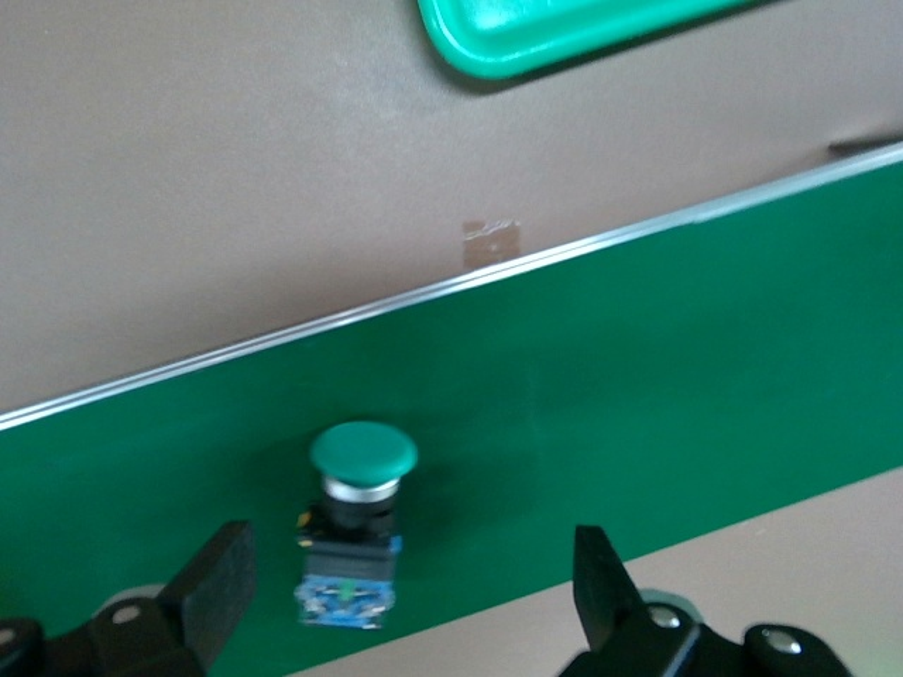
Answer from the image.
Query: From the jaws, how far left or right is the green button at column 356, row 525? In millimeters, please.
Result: 27 millimeters to the left.
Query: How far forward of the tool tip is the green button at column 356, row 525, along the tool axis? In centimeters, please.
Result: About 4.4 centimeters.
